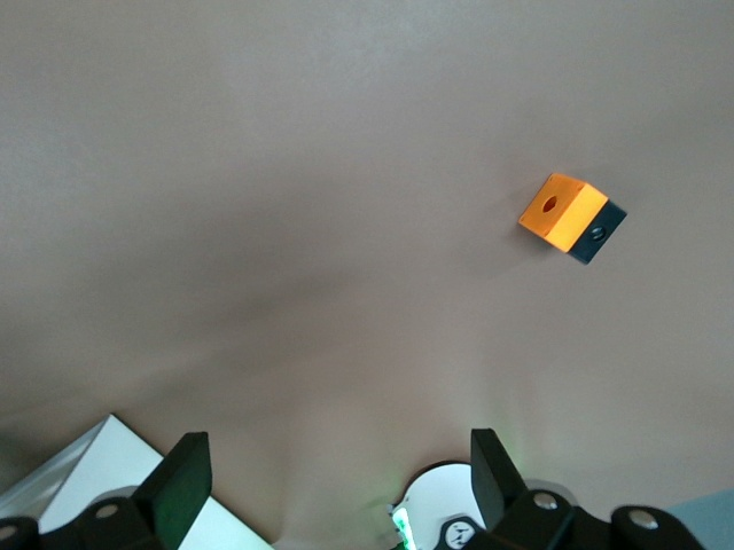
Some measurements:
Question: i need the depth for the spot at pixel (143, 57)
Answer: 0.443 m or so.

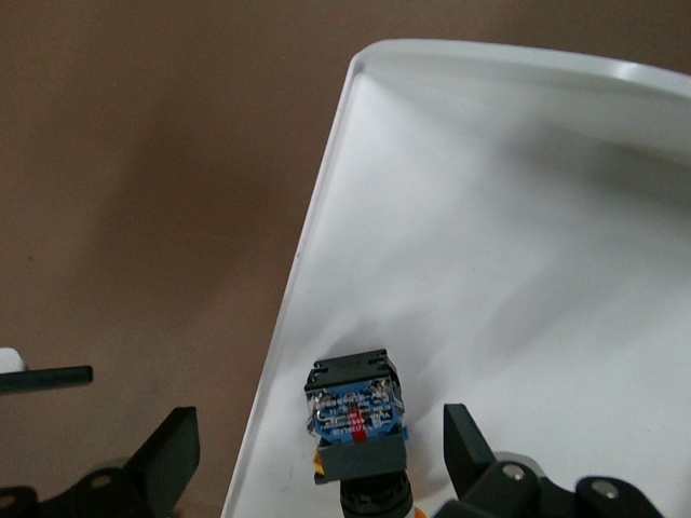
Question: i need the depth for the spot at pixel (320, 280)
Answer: 0.178 m or so.

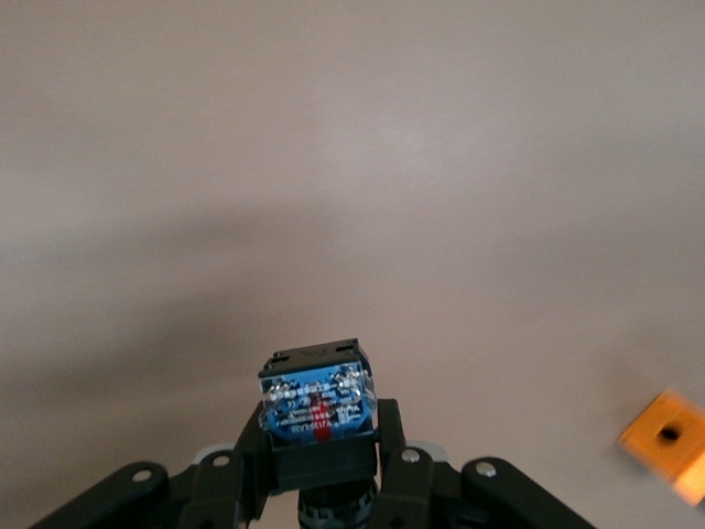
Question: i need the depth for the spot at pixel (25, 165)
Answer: 0.366 m or so.

